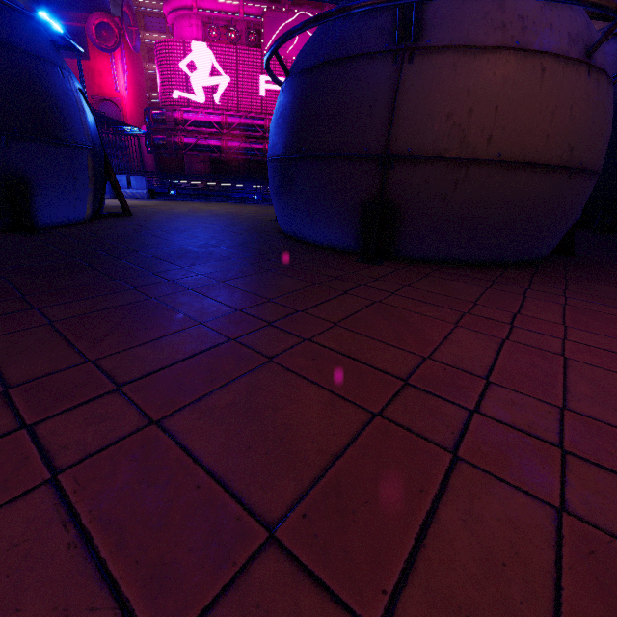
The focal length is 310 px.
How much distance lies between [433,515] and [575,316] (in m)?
3.52

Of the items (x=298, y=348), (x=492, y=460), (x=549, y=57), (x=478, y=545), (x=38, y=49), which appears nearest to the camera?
(x=478, y=545)

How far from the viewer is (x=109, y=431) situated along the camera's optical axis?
5.23 feet

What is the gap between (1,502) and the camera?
1.23 metres

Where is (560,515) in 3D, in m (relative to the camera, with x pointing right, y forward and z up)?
(1.08, 1.32, -0.89)

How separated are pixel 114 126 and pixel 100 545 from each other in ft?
161

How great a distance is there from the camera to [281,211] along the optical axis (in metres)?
7.36

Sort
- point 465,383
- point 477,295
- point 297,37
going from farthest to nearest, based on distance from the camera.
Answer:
point 297,37, point 477,295, point 465,383

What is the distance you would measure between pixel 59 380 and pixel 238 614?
1.75m

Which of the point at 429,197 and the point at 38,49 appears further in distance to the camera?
the point at 38,49

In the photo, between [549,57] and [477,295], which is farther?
[549,57]

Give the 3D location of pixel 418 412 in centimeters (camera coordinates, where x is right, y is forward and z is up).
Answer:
(67, 188, -63)

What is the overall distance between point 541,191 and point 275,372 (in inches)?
220

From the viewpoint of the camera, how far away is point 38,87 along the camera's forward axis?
19.6ft

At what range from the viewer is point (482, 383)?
220 centimetres

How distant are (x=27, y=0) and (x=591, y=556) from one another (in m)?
65.0

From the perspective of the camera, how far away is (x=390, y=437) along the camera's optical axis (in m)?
1.67

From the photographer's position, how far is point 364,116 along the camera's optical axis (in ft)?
16.5

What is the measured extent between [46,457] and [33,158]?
7.14m

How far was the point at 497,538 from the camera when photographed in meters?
1.21

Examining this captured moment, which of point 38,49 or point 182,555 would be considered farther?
point 38,49

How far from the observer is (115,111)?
43281mm

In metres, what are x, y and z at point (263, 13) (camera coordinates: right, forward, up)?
(-4.94, 33.97, 32.54)
